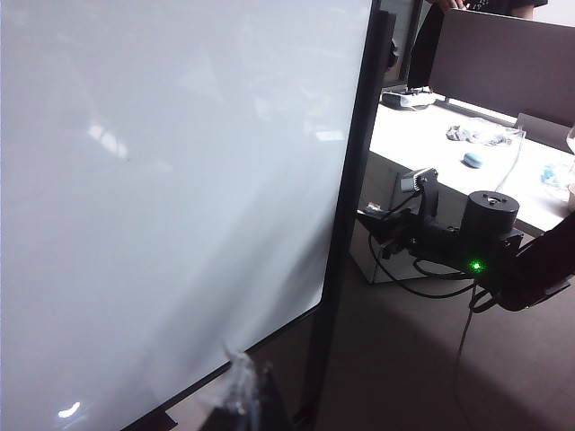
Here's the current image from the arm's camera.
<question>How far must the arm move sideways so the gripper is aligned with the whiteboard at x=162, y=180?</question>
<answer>left 4.8in</answer>
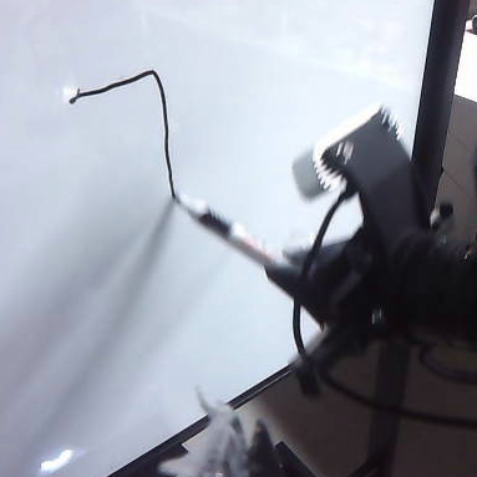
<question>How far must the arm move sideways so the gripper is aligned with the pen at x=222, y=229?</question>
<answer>left 1.9in</answer>
